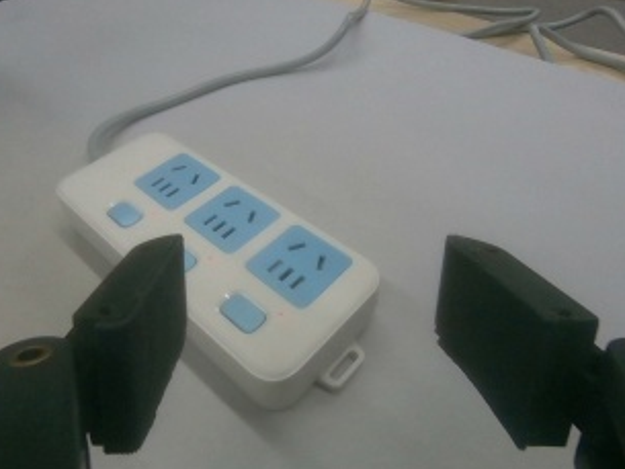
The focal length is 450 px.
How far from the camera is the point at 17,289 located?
0.700 feet

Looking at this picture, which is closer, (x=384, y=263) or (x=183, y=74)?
(x=384, y=263)

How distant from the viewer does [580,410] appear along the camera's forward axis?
72 millimetres

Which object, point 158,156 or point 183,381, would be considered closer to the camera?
point 183,381

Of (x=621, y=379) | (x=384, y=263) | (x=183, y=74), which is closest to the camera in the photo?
(x=621, y=379)

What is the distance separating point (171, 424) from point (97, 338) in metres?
0.127

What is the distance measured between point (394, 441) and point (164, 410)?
0.092 metres

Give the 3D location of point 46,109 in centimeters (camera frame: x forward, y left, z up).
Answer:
(32.4, 20.4, 9.6)

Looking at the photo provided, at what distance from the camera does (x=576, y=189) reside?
273 mm

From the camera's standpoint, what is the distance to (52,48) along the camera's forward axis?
0.389 metres

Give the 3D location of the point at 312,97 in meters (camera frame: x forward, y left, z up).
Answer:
(0.336, 0.001, 0.103)

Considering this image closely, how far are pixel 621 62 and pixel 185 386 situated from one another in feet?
1.406

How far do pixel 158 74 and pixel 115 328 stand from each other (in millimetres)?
342

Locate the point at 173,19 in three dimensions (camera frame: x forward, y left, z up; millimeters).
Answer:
(430, 138, 214)

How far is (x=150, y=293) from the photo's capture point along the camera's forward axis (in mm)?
75

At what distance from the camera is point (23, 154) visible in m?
0.287

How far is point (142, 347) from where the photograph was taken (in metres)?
0.070

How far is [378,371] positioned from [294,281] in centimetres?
5.3

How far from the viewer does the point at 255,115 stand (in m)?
0.319

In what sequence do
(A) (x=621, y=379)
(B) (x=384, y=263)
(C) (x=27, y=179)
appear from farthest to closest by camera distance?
1. (C) (x=27, y=179)
2. (B) (x=384, y=263)
3. (A) (x=621, y=379)

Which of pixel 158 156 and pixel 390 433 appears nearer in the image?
pixel 390 433

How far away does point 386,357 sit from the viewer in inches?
7.77
